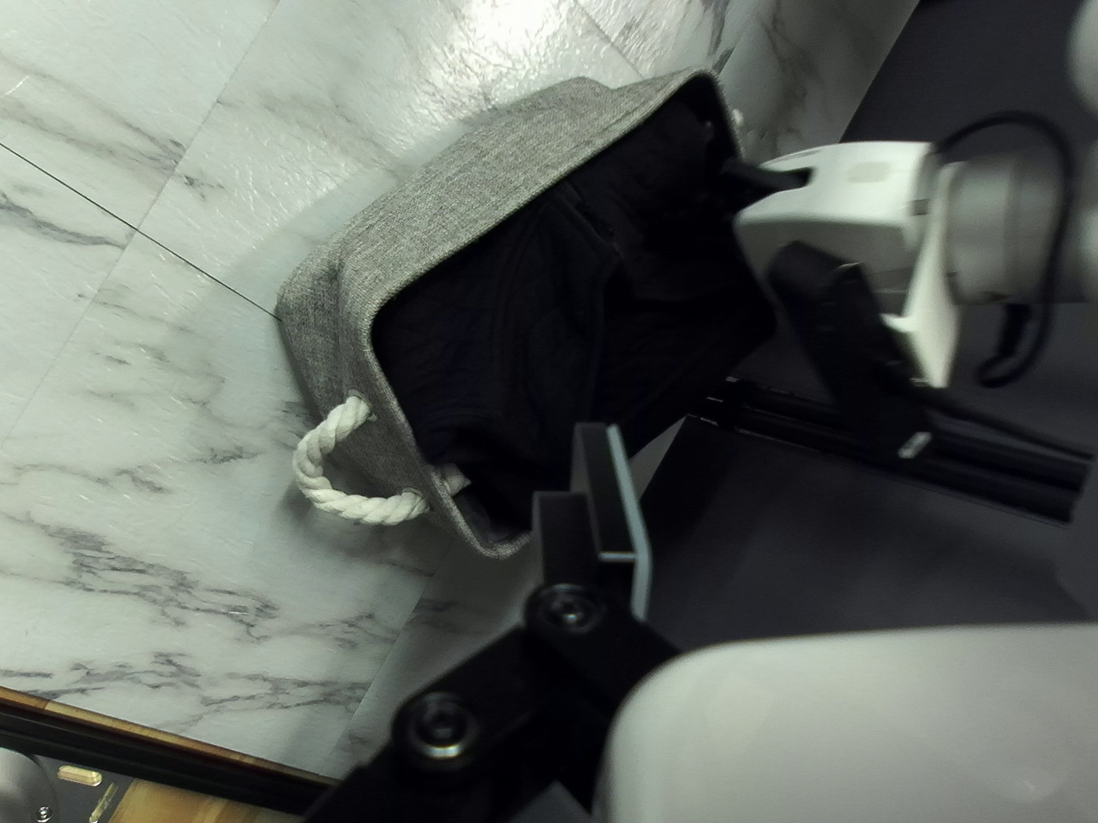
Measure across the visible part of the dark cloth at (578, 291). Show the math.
Actual size: about 16.8 cm
Edge pixels: (520, 209), (671, 423)
Size in the image = sqrt((671 - 520)^2 + (423 - 209)^2) = 262 px
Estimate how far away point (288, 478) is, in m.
0.573
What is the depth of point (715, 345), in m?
0.551
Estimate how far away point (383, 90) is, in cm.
54.7
